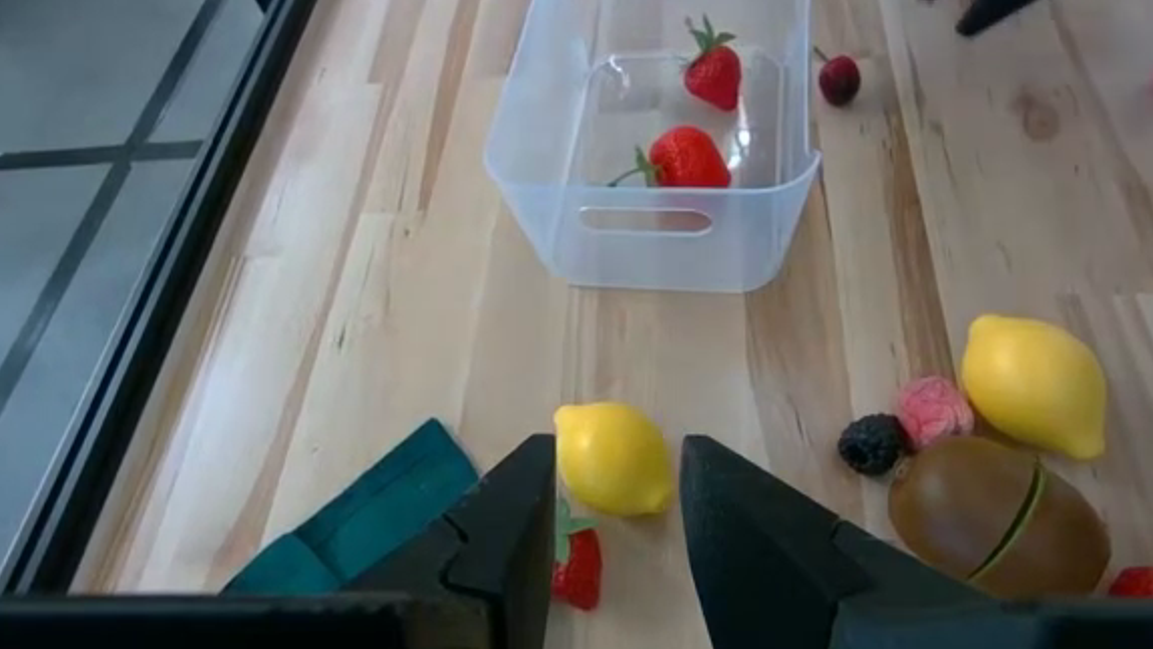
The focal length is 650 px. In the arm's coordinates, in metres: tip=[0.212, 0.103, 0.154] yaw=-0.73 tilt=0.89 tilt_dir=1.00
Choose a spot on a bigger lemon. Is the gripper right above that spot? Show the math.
Bigger lemon: pixel (1035, 384)
Where the gripper would land: (685, 619)
Offset right in the image ≈ 0.138 m
Offset up in the image ≈ 0.074 m
Image right, in the arm's axes = (cos(yaw), sin(yaw)) = (cos(-0.73), sin(-0.73)) = (0.745, -0.667)
Image up, in the arm's axes = (-sin(yaw), cos(yaw)) = (0.667, 0.745)
Move = offset right · image right + offset up · image up = 0.138 · (0.745, -0.667) + 0.074 · (0.667, 0.745) = (0.152, -0.037) m
Target = tip + move = (0.212, 0.103) + (0.152, -0.037) = (0.364, 0.066) m
Length of the move = √(0.152² + (-0.037)²) = 0.156 m
Lined up (within 0.02 m)? 0.156 ≥ 0.02, so no
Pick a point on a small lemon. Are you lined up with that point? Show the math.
Small lemon: pixel (613, 457)
Where the gripper would land: (685, 619)
Offset right in the image ≈ -0.022 m
Offset up in the image ≈ 0.056 m
Image right, in the arm's axes = (cos(yaw), sin(yaw)) = (cos(-0.73), sin(-0.73)) = (0.745, -0.667)
Image up, in the arm's axes = (-sin(yaw), cos(yaw)) = (0.667, 0.745)
Move = offset right · image right + offset up · image up = -0.022 · (0.745, -0.667) + 0.056 · (0.667, 0.745) = (0.021, 0.056) m
Target = tip + move = (0.212, 0.103) + (0.021, 0.056) = (0.233, 0.159) m
Length of the move = √(0.021² + 0.056²) = 0.060 m
Lined up (within 0.02 m)? 0.060 ≥ 0.02, so no
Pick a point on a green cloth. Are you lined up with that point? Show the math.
Green cloth: pixel (356, 521)
Where the gripper would land: (685, 619)
Offset right in the image ≈ -0.145 m
Offset up in the image ≈ 0.045 m
Image right, in the arm's axes = (cos(yaw), sin(yaw)) = (cos(-0.73), sin(-0.73)) = (0.745, -0.667)
Image up, in the arm's axes = (-sin(yaw), cos(yaw)) = (0.667, 0.745)
Move = offset right · image right + offset up · image up = -0.145 · (0.745, -0.667) + 0.045 · (0.667, 0.745) = (-0.078, 0.130) m
Target = tip + move = (0.212, 0.103) + (-0.078, 0.130) = (0.134, 0.233) m
Length of the move = √((-0.078)² + 0.130²) = 0.152 m
Lined up (within 0.02 m)? 0.152 ≥ 0.02, so no
